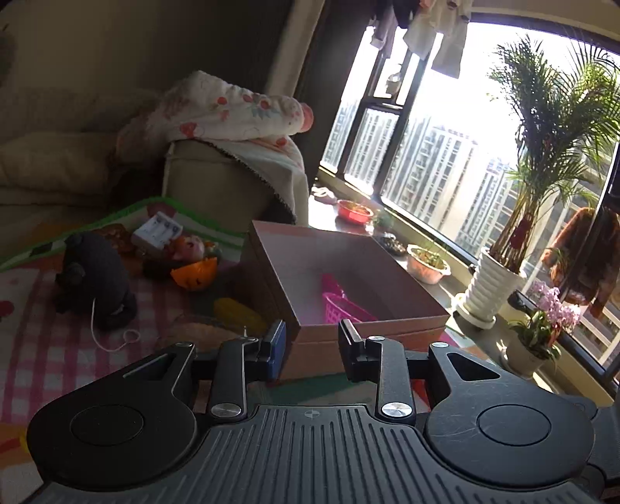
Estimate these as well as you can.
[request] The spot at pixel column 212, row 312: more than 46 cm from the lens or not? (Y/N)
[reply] N
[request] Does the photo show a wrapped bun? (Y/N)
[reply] N
